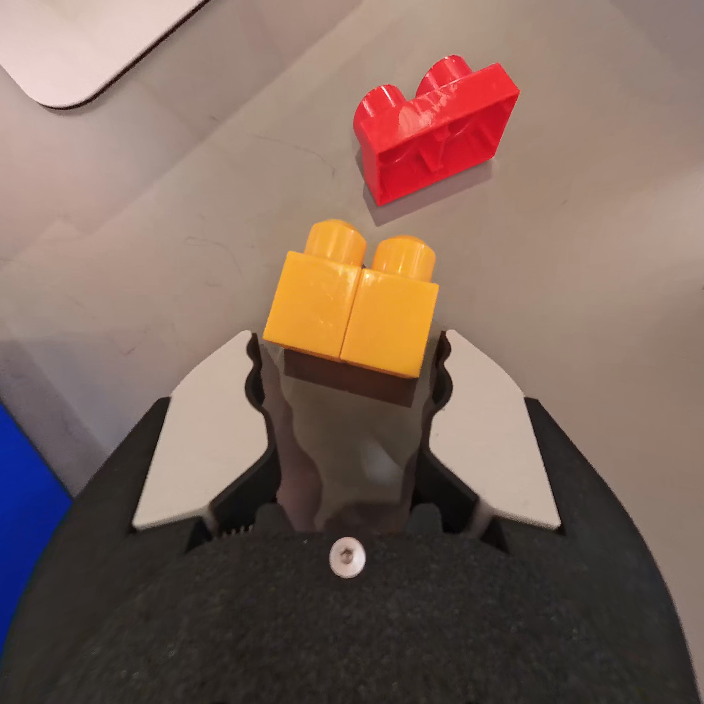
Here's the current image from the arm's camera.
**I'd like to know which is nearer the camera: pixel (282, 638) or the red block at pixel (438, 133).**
It's pixel (282, 638).

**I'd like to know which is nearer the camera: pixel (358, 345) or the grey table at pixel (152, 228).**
It's pixel (358, 345).

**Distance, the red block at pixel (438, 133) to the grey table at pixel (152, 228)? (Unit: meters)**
0.15 m or so.

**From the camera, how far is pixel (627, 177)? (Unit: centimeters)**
15 cm.

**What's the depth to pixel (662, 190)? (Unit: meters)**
Approximately 0.14 m.

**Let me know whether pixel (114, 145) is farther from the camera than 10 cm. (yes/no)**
yes

